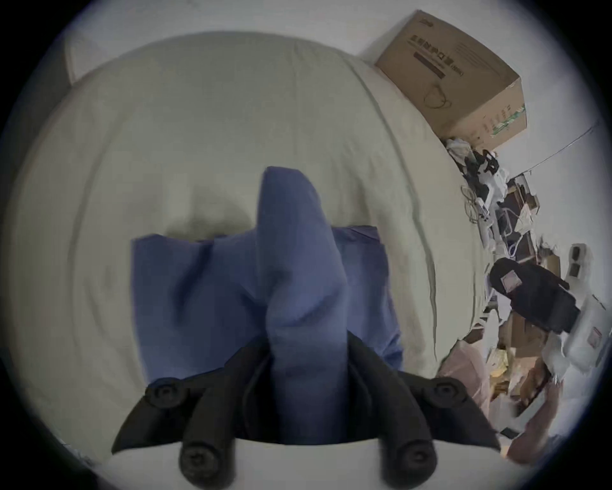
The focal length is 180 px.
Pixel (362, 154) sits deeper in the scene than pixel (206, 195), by 9.5 cm.
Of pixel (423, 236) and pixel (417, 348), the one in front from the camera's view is pixel (417, 348).
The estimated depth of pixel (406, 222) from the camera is 23.9 cm.
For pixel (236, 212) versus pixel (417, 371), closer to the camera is pixel (236, 212).
